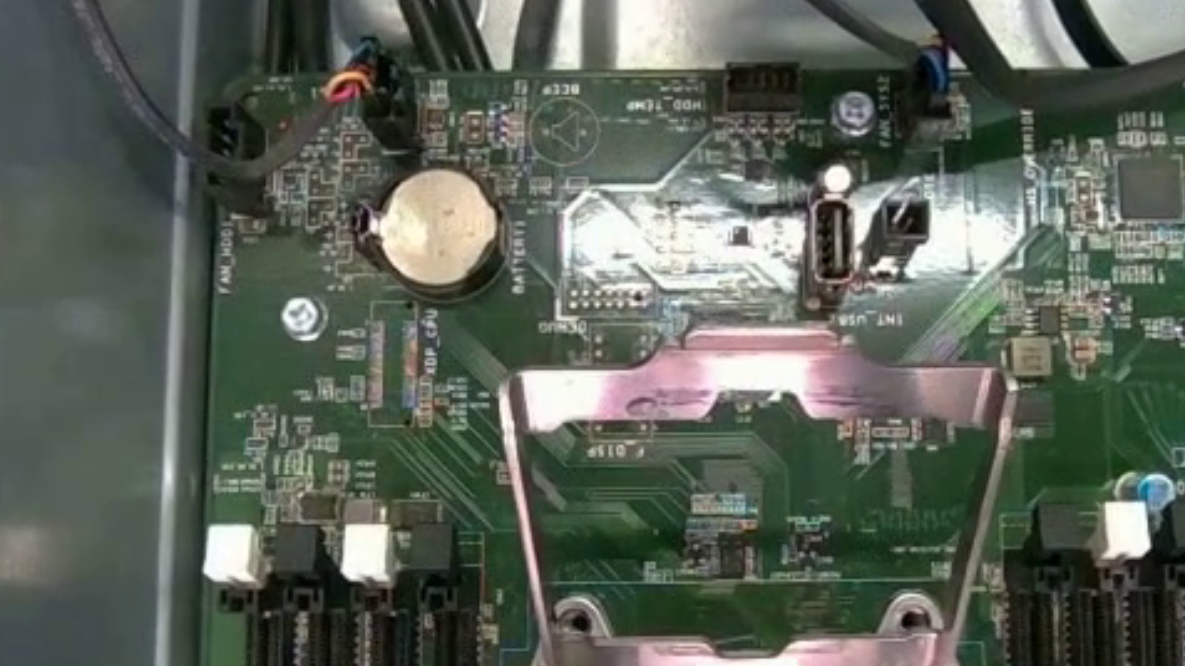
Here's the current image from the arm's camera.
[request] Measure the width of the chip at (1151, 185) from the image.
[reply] 1.2 cm
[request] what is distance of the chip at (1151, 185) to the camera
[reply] 17.1 cm
